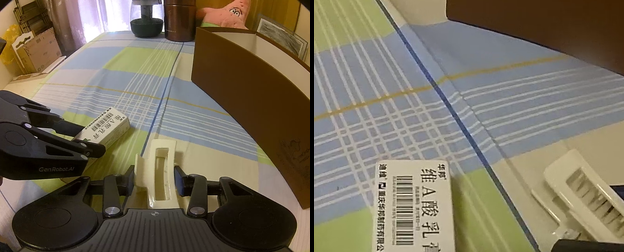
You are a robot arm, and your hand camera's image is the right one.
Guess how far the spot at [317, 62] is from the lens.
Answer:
0.251 m.
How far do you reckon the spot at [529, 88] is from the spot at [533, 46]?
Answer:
0.053 m.
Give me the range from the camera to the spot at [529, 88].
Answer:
0.261 m.
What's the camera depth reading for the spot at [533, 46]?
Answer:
0.294 m.
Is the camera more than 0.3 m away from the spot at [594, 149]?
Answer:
Nope.
